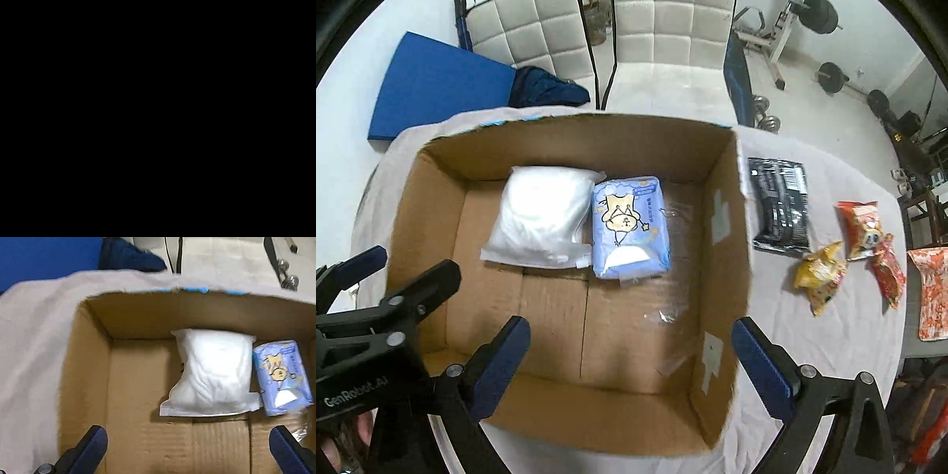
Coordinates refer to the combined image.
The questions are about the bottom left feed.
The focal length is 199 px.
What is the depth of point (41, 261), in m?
0.371
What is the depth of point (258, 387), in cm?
24.9
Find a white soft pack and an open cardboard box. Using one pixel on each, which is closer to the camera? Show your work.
White soft pack: pixel (215, 371), depth ~ 21.7 cm
Open cardboard box: pixel (82, 394), depth ~ 19.0 cm
Compare the depths: 19.0 < 21.7
Answer: open cardboard box
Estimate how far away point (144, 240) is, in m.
0.681
